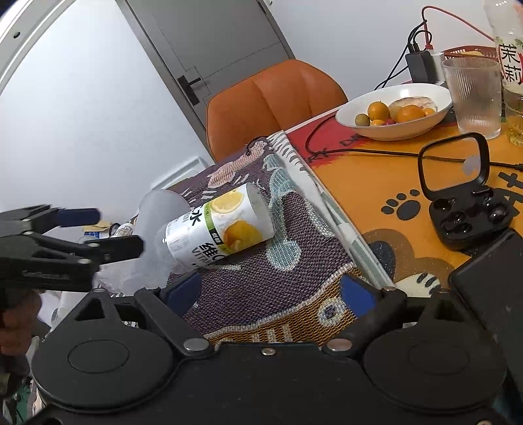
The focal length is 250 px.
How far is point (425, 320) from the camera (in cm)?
6.1
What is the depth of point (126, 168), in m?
1.616
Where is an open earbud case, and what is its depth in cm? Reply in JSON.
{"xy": [464, 196], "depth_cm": 15.5}
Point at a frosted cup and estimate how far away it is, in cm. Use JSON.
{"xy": [154, 235], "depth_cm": 28.0}
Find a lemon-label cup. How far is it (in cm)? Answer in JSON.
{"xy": [219, 229], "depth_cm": 22.6}
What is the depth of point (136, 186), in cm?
170.1
